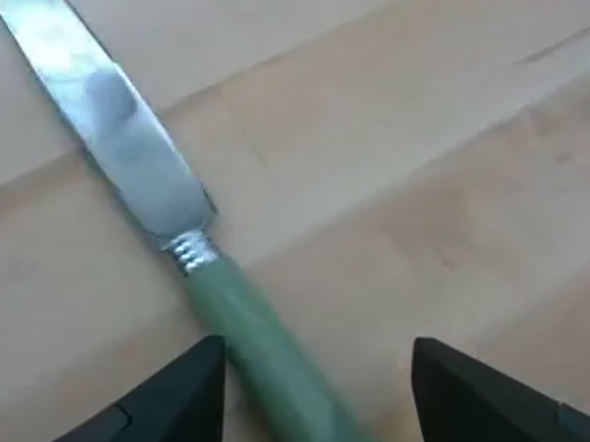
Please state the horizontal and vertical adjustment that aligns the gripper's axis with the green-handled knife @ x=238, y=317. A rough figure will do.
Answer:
2 centimeters left, 1 centimeter up
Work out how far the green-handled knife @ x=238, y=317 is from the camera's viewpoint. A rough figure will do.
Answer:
12 centimeters
